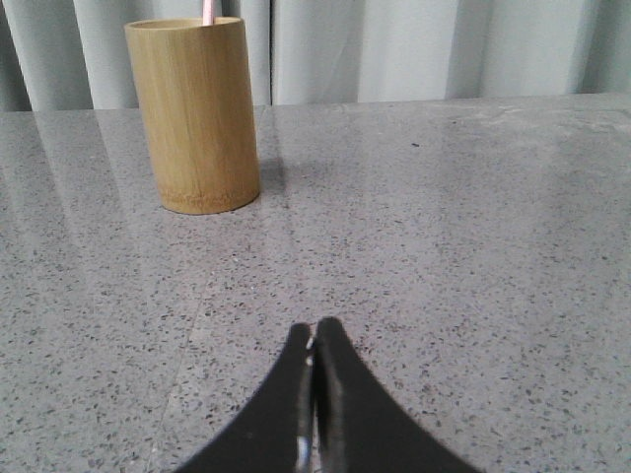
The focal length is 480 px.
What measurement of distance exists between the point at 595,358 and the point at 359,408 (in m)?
0.188

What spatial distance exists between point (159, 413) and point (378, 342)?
3.97 inches

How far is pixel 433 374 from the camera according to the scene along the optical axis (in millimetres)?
211

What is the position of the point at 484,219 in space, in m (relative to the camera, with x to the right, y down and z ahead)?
(0.121, -0.004, 0.341)

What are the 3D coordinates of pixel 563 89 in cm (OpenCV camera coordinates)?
(34.1, -18.5, 66.5)

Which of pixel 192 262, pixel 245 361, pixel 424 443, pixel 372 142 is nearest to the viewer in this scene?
pixel 424 443

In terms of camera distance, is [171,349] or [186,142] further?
[186,142]

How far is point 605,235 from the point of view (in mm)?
316

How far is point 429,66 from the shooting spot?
2.131ft

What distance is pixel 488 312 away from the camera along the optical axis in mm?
248

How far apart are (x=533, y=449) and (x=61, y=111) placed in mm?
667

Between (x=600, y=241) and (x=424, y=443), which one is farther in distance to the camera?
(x=600, y=241)

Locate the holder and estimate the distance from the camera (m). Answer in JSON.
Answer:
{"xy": [195, 114], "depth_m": 0.321}

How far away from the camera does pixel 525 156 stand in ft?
1.481

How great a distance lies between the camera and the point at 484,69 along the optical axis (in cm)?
68.9

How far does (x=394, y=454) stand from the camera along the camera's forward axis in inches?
2.48

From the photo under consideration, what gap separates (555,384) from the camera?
0.205 metres

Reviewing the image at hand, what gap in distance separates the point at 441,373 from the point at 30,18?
67.2 cm
